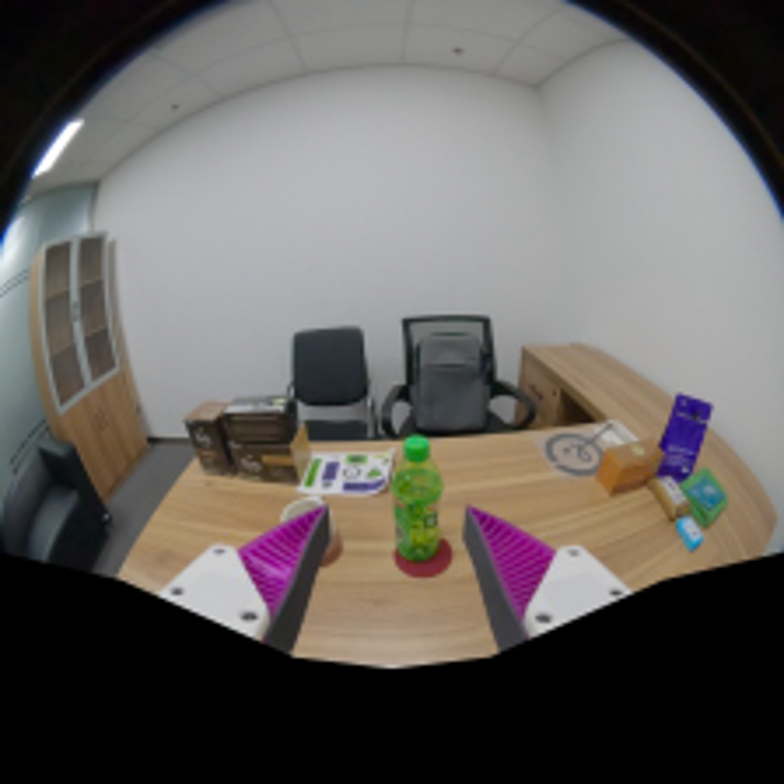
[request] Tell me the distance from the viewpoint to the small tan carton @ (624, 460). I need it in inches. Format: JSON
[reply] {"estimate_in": 17.4}
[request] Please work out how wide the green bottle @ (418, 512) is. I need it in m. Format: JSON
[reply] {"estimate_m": 0.056}
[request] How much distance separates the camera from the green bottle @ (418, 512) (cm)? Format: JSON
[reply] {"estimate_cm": 36.0}
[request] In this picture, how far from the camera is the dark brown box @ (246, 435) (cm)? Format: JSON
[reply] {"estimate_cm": 54.1}
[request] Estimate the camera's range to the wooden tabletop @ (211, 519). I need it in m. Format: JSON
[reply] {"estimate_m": 0.471}
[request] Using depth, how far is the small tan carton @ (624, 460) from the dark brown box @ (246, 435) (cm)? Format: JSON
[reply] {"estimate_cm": 73.1}
